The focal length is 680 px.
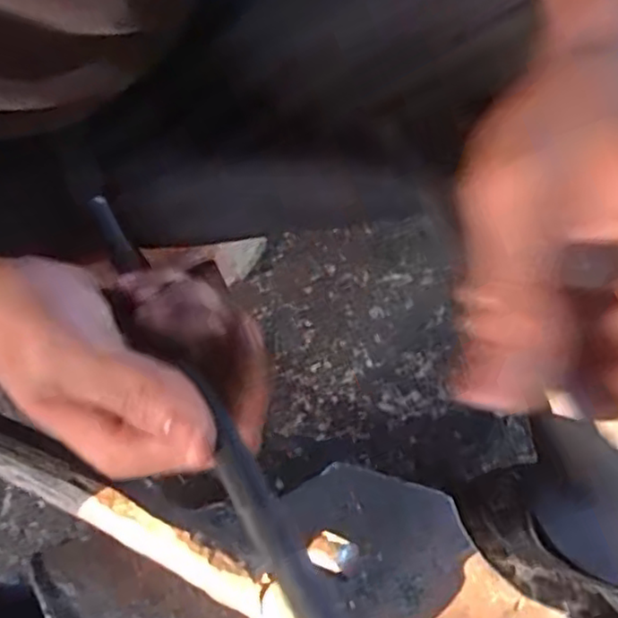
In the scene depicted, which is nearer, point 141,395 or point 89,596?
point 141,395

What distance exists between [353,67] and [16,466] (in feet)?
1.014

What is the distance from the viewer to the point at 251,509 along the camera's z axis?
0.422m

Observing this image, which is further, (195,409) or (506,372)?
(195,409)

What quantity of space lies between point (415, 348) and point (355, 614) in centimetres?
35.3

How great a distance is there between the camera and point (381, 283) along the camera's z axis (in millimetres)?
745

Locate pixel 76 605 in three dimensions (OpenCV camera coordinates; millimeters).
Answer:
(-144, 183, 398)

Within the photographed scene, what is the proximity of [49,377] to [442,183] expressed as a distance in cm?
25.4

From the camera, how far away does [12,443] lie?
0.401 meters

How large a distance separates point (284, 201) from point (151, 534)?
215mm

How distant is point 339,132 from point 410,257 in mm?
354

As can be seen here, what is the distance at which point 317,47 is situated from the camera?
438 millimetres

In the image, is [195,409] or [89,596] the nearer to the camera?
[195,409]

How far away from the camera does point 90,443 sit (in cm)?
22.7

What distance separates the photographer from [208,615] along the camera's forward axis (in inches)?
15.85

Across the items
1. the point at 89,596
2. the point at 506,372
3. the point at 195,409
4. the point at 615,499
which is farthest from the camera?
the point at 615,499

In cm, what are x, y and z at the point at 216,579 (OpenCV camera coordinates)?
(-5.5, 16.1, 38.4)

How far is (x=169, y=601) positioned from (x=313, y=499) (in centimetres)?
11.1

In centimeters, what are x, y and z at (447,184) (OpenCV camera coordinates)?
(7.6, -6.5, 39.3)

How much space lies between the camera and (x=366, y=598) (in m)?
0.415

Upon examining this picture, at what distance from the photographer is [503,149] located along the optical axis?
0.708ft

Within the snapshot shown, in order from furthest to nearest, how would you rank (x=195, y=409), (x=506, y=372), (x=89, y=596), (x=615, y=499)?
(x=615, y=499) → (x=89, y=596) → (x=195, y=409) → (x=506, y=372)

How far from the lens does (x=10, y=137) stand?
1.393ft
